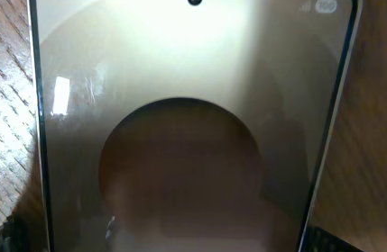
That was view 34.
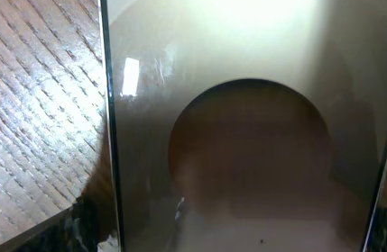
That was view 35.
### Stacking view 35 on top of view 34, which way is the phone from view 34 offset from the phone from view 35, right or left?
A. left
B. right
A. left

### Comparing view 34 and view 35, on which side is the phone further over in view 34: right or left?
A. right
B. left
B. left

